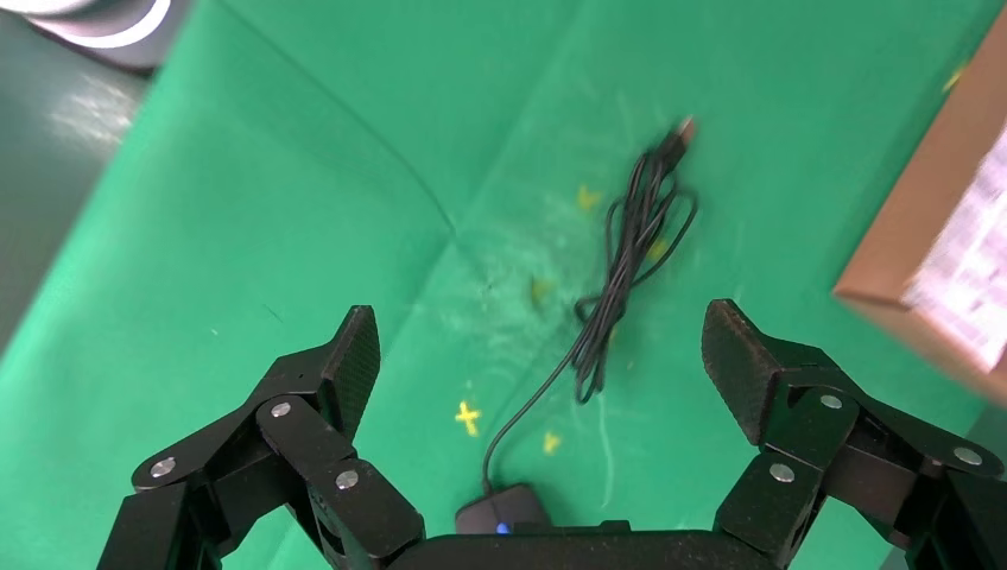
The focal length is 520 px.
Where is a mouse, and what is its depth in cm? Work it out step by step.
Location: (508, 510)
Edge pixels: (455, 520), (540, 503)
Apparent size = √((540 - 455)² + (520 - 503)²) = 87 px
Real size ≈ 5.5 cm
Depth = focal length × real size / apparent size = 520 × 5.5 / 87 = 32.9 cm
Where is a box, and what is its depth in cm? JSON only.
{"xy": [949, 210], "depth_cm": 30.2}
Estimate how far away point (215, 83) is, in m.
0.248
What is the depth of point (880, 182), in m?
0.346
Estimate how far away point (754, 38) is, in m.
0.306
